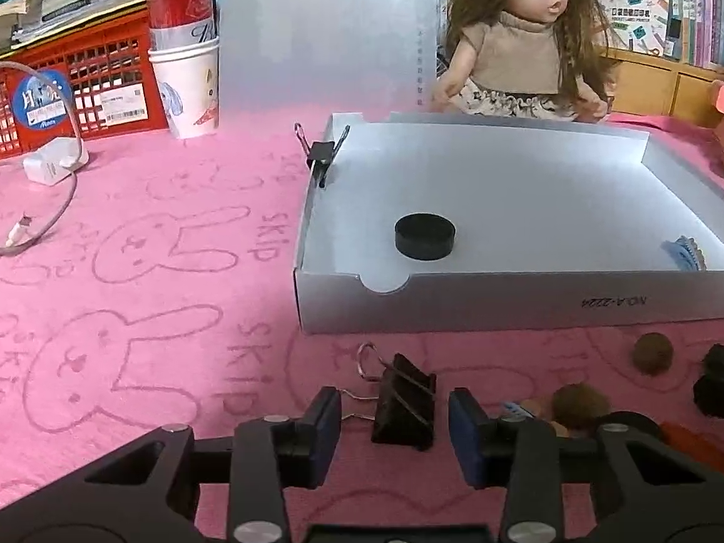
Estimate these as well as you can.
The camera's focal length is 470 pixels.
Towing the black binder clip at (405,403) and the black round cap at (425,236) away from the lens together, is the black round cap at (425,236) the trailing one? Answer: no
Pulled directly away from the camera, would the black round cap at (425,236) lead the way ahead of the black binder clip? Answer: yes
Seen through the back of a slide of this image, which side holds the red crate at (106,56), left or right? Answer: right
